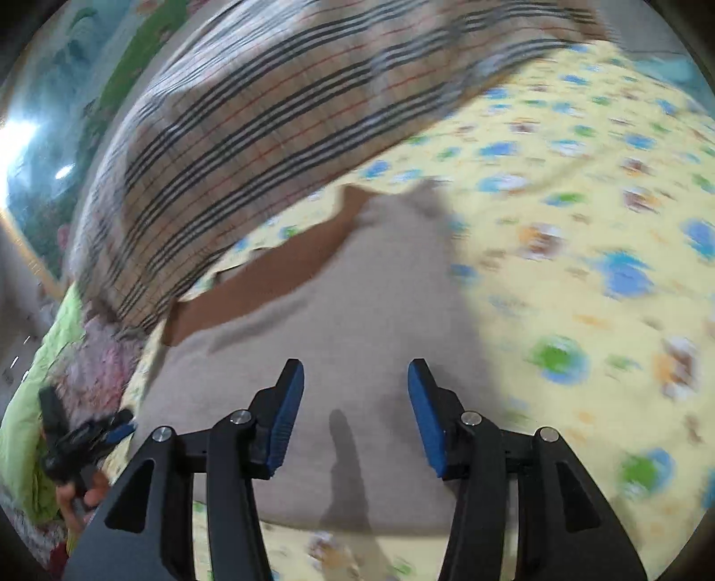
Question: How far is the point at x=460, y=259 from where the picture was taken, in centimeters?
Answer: 17.3 cm

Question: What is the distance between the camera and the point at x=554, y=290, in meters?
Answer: 0.118 m

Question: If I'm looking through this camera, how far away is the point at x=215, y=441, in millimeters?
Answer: 63 mm

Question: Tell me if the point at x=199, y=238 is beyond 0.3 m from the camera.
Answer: yes

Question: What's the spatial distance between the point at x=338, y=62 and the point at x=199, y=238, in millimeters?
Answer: 356 mm

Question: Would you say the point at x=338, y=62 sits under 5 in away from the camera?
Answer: no

